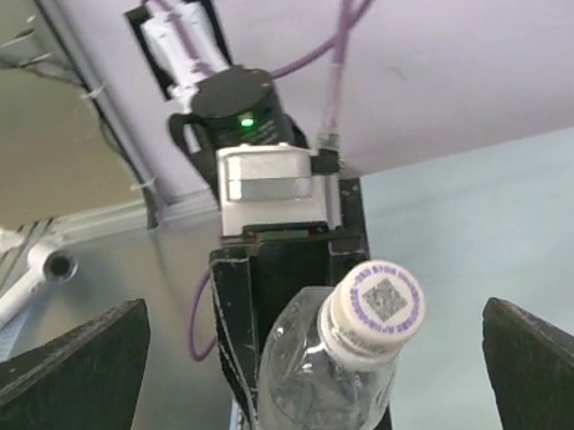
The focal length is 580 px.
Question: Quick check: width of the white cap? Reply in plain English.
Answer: Maybe 38 mm.

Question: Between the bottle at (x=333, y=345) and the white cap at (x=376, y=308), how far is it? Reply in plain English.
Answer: I'd say 22 mm.

